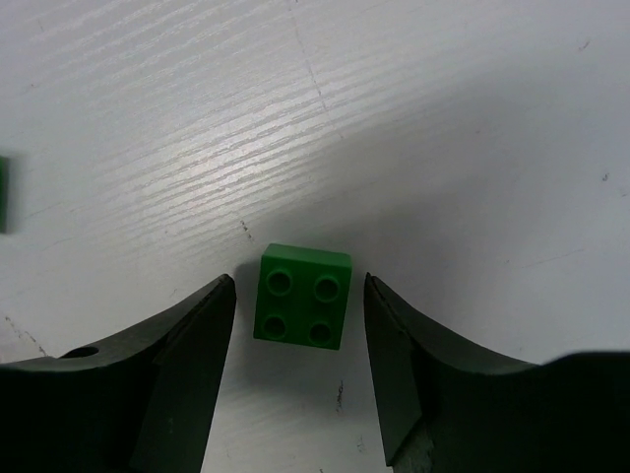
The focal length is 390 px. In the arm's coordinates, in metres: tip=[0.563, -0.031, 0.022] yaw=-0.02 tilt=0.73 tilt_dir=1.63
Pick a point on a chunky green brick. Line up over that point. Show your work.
Chunky green brick: at (302, 283)
Spot straight below the gripper: (299, 285)
Gap right in the image ≈ 0.003 m
Gap up in the image ≈ 0.005 m
Image right, in the arm's axes = (cos(yaw), sin(yaw)) = (cos(-0.02), sin(-0.02)) = (1.000, -0.020)
Image up, in the arm's axes = (-sin(yaw), cos(yaw)) = (0.020, 1.000)
Move = gap right · image right + gap up · image up = 0.003 · (1.000, -0.020) + 0.005 · (0.020, 1.000) = (0.003, 0.005) m
Goal = tip + move = (0.563, -0.031) + (0.003, 0.005) = (0.566, -0.026) m
Distance to move = √(0.003² + 0.005²) = 0.006 m
Lined up to begin with (within 0.02 m)? 0.006 < 0.02, so yes
